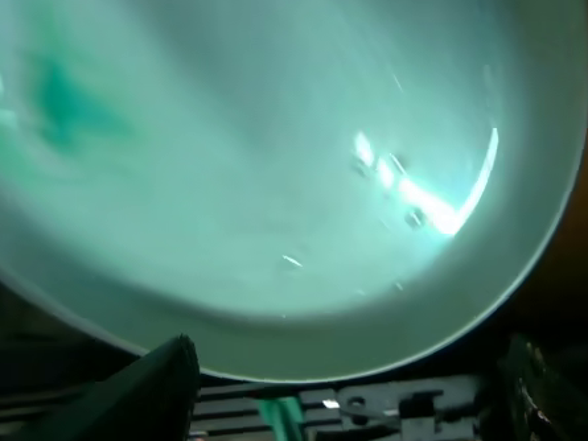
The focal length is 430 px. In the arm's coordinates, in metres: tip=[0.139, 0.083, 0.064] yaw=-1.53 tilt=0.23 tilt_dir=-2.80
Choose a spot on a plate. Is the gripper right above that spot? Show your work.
Plate: at (257, 178)
Going straight down, the gripper lands at: (332, 202)
Error right in the image ≈ -0.025 m
Error up in the image ≈ 0.009 m
Image right, in the arm's axes = (cos(yaw), sin(yaw)) = (cos(-1.53), sin(-1.53)) = (0.041, -0.999)
Image up, in the arm's axes = (-sin(yaw), cos(yaw)) = (0.999, 0.041)
Move = error right × image right + error up × image up = -0.025 × (0.041, -0.999) + 0.009 × (0.999, 0.041) = (0.008, 0.025) m
Target = tip + move = (0.139, 0.083) + (0.008, 0.025) = (0.147, 0.108) m
Length of the move = √(0.008² + 0.025²) = 0.026 m
Lined up (within 0.02 m)? 0.026 ≥ 0.02, so no
